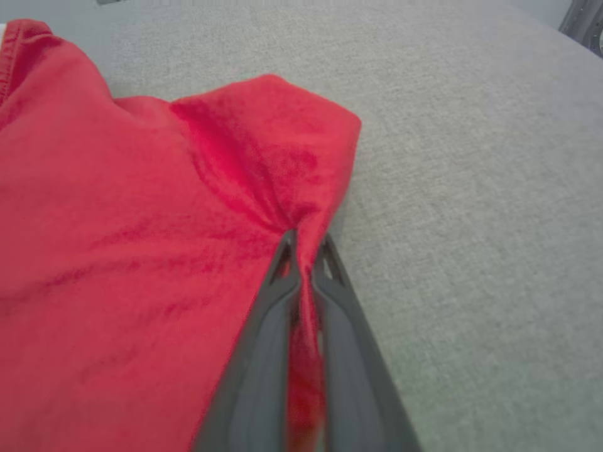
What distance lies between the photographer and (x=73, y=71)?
17.6 cm

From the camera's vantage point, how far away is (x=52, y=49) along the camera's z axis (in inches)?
6.91

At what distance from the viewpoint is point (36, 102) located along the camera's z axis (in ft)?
0.554

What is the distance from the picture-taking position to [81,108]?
6.51 inches

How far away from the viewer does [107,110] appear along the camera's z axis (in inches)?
6.53
